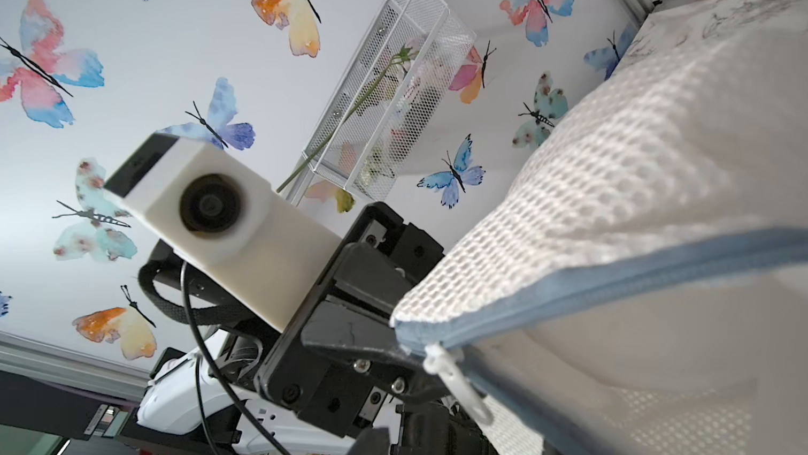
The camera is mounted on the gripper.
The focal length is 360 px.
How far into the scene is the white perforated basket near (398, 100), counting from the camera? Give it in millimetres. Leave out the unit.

473

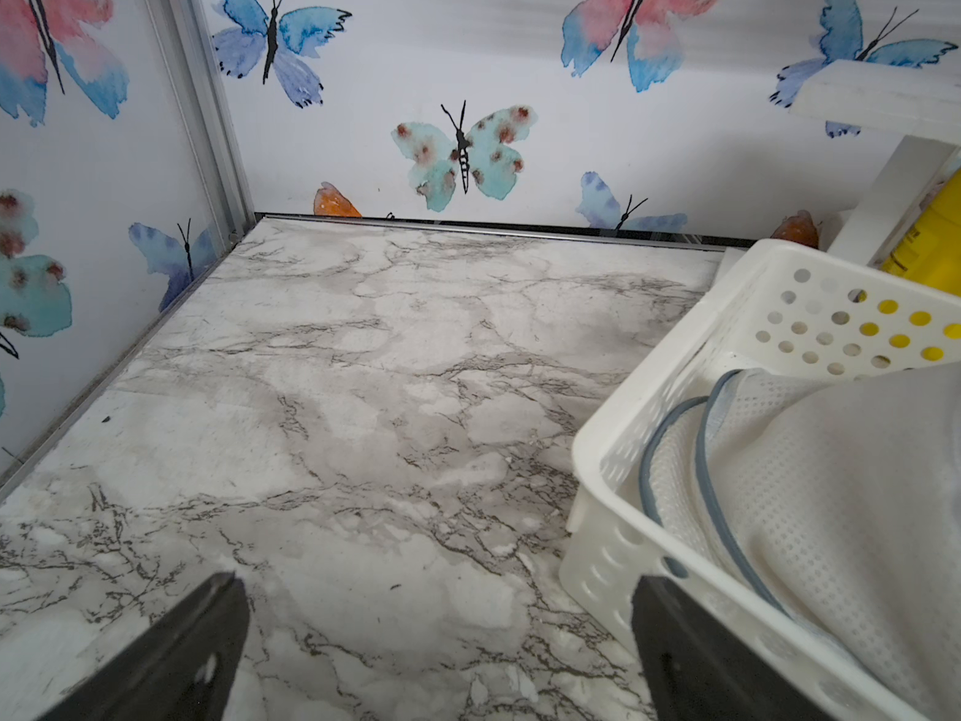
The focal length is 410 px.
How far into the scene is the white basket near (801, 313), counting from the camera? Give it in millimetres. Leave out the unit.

253

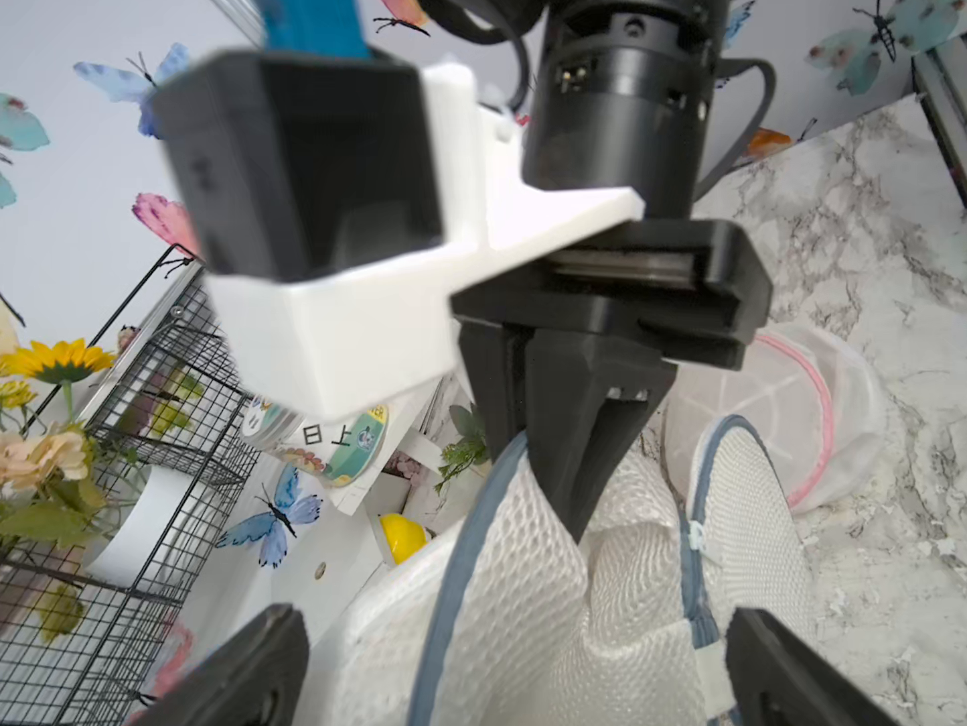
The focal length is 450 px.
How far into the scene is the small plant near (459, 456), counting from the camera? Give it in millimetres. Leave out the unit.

486

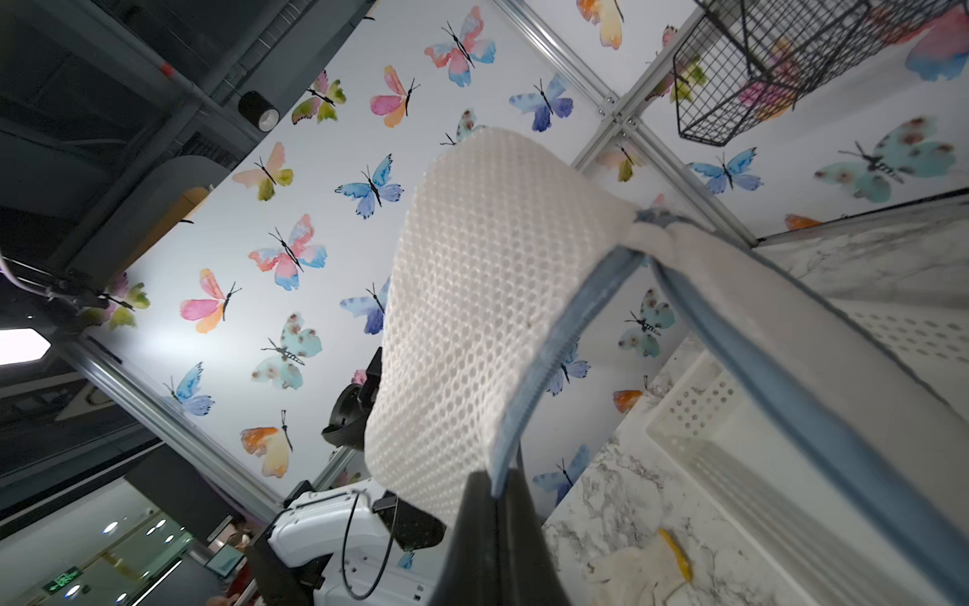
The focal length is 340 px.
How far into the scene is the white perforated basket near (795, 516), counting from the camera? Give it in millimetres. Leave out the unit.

348

